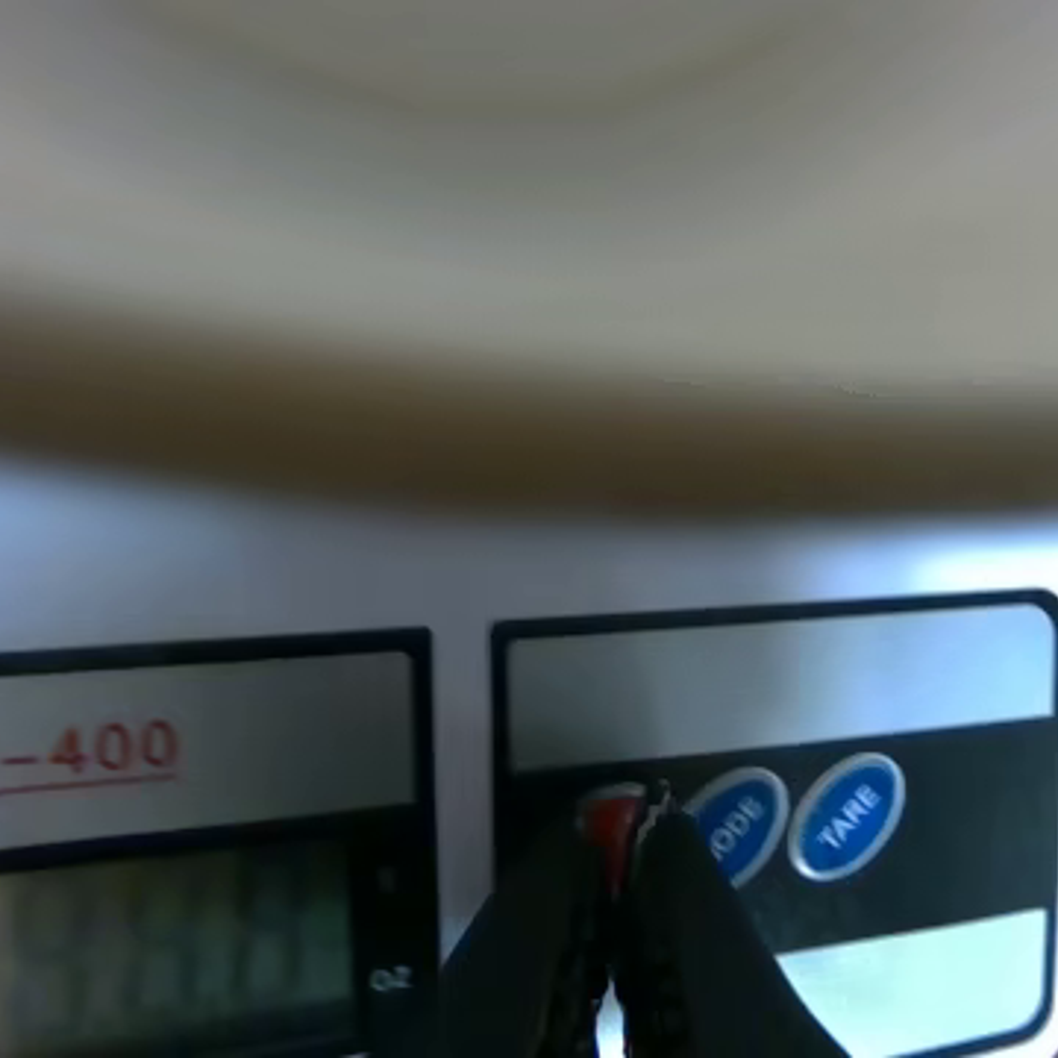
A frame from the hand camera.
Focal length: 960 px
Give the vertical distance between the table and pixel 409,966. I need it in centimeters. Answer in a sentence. It's 1.7 centimeters up.
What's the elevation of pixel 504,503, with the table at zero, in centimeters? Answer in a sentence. Its height is 1.8 centimeters.
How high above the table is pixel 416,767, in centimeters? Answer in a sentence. Its height is 1.9 centimeters.
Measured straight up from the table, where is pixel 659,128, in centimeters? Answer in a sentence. Its height is 0.0 centimeters.
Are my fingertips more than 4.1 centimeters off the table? No.
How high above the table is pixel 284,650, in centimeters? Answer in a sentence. It's 2.0 centimeters up.
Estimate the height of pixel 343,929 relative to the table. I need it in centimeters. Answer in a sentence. Its height is 1.7 centimeters.
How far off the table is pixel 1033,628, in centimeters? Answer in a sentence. It's 2.1 centimeters up.
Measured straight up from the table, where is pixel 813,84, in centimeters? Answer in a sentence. Its height is 0.0 centimeters.
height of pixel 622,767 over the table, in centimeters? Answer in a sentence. It's 1.9 centimeters up.
